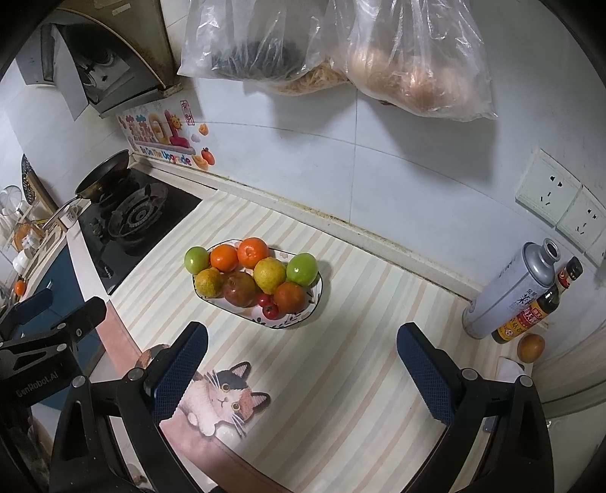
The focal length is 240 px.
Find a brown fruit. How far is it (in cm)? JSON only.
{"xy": [289, 297], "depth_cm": 38.5}
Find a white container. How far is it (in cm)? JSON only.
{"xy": [491, 314], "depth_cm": 28.9}
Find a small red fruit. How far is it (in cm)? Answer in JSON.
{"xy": [270, 310], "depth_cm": 39.8}
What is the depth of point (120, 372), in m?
0.36
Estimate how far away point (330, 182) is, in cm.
43.0
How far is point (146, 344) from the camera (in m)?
0.40
